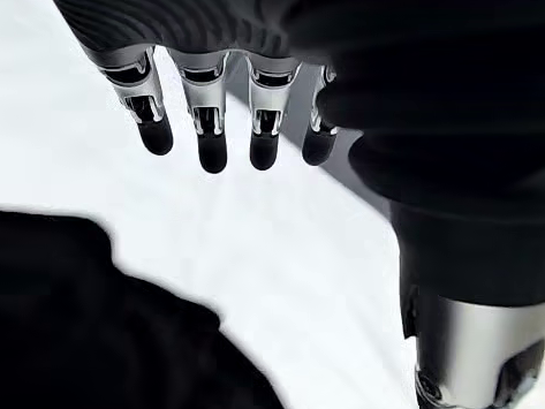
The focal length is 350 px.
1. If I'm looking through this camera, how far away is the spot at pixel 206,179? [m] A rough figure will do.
approx. 0.40 m
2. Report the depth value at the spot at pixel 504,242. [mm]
approx. 53 mm
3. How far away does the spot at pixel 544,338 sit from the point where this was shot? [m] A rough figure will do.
approx. 0.06 m
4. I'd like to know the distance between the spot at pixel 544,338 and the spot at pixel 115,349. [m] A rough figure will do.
approx. 0.16 m
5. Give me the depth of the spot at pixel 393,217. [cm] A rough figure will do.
approx. 7 cm
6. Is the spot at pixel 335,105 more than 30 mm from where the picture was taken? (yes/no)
yes
